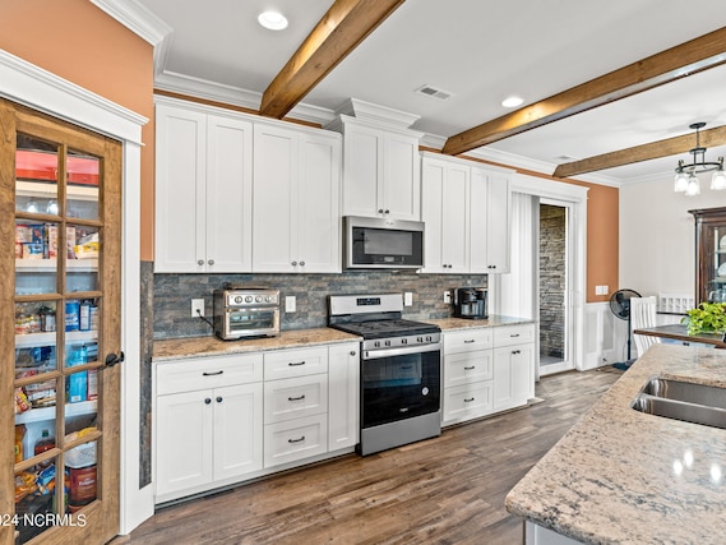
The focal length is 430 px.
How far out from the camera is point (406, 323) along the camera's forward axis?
11.7ft

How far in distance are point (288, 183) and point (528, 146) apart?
275cm

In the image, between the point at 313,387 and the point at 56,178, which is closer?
the point at 56,178

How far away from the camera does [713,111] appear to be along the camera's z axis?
11.3 feet

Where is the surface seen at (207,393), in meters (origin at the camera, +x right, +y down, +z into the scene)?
(-0.91, 0.71, 2.55)

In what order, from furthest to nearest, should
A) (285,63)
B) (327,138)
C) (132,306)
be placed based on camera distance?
(327,138) > (285,63) > (132,306)

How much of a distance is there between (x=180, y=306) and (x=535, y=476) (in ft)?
8.65

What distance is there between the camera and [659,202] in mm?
5552

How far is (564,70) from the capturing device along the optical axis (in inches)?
110

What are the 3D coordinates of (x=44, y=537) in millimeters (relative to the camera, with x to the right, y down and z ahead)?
(-1354, 1129, 1878)

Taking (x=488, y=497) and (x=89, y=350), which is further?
(x=488, y=497)

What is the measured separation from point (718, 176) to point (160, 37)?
4.34 meters

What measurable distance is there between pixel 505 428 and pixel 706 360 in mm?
1815

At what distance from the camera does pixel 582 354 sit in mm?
5563

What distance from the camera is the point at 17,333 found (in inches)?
70.8

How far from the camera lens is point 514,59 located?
2650 mm

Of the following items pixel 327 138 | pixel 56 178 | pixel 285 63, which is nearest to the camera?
pixel 56 178

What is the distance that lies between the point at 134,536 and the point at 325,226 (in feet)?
7.22

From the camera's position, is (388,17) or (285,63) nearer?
(388,17)

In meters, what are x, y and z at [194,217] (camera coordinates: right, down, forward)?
(-1.09, -0.35, 2.82)

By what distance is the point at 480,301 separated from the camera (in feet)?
13.7

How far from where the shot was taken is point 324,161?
3.30m

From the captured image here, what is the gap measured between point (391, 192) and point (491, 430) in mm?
2191
